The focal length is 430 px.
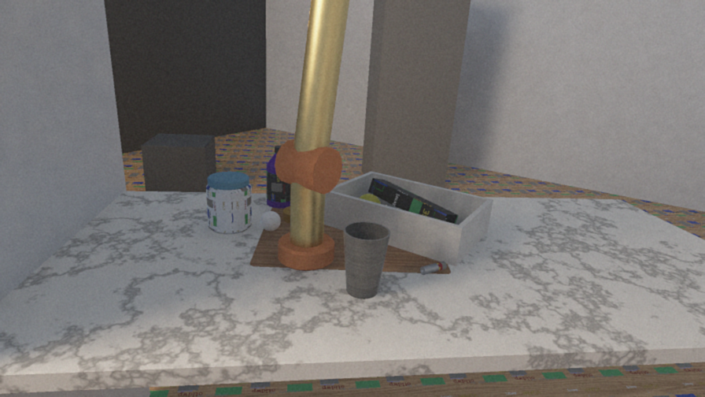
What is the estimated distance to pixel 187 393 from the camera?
1.27 m

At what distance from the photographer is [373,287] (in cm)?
65.4

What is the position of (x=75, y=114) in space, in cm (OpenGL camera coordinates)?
(-51.1, 15.4, -79.3)

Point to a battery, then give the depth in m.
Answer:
(433, 268), 0.741 m

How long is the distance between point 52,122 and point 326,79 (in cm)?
46.9

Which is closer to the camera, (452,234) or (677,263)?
(452,234)

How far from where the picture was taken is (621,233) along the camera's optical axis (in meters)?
0.98

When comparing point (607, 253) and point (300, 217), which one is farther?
point (607, 253)

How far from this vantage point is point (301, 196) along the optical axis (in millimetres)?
701

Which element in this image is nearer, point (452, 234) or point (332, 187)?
point (332, 187)

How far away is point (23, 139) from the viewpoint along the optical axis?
0.64 metres

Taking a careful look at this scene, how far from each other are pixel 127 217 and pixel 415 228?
0.59 meters

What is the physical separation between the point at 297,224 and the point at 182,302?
0.694 ft

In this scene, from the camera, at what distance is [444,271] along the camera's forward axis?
75.7cm

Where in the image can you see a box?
(409, 201)

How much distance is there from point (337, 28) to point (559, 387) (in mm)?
1329

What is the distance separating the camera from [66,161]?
2.511 ft

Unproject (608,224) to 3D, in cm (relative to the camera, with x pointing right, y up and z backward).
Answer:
(61.5, -6.1, -103.3)

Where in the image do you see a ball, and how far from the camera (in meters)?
[270, 220], 0.848 meters

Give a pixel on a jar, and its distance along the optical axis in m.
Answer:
[229, 202], 0.817 m

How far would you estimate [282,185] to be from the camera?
974 mm
